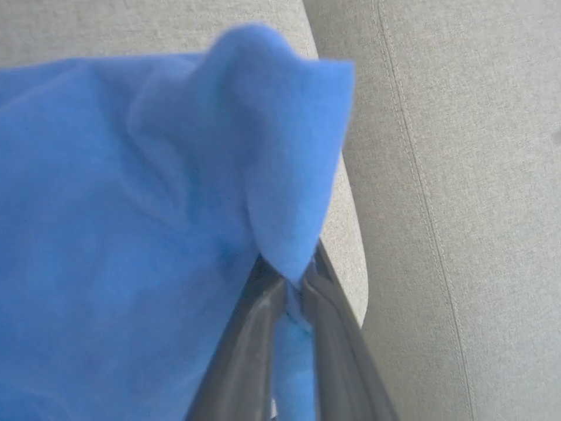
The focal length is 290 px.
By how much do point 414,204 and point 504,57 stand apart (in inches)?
6.53

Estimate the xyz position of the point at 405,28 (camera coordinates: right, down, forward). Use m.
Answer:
(0.110, -0.161, 0.250)

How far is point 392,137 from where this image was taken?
0.261 m

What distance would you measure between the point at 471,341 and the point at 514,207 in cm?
14.3

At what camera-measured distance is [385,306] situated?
292 millimetres

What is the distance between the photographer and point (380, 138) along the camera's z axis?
10.30 inches

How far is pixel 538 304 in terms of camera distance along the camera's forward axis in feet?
0.970

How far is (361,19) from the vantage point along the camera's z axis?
244 mm

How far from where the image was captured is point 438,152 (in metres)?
0.265

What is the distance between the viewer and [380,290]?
0.952 feet

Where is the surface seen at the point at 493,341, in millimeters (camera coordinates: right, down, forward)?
(223, 137, 295)

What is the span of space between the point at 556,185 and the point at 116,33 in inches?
15.59

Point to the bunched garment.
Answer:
(83, 204)

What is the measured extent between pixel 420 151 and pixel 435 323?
0.570ft

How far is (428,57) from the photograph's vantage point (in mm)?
255

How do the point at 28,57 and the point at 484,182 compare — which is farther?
the point at 484,182

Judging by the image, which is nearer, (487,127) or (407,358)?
(487,127)

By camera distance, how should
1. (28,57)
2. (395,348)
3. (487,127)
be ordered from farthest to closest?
(395,348) → (487,127) → (28,57)
